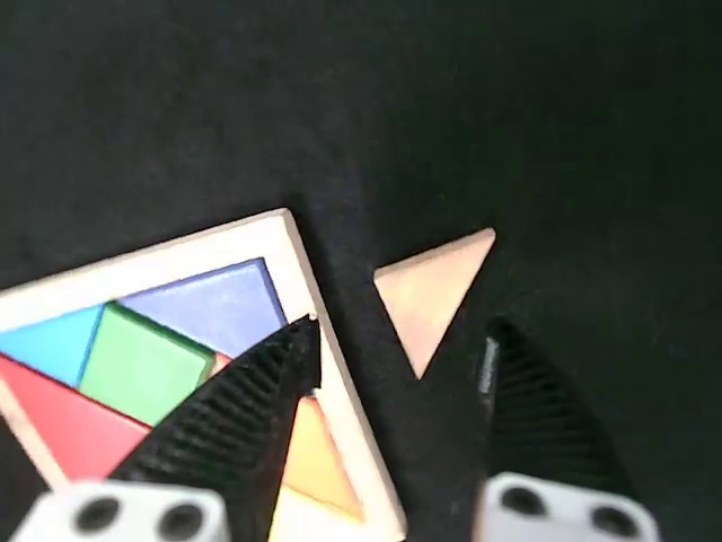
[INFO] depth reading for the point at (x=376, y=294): 6.0 in.
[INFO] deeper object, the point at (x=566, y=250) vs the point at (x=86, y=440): The point at (x=86, y=440).
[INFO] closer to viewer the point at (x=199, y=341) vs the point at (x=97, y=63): The point at (x=97, y=63).
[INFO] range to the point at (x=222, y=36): 5.2 in.
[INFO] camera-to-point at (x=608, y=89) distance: 5.0 in.
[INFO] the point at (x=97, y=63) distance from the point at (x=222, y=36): 1.5 in.
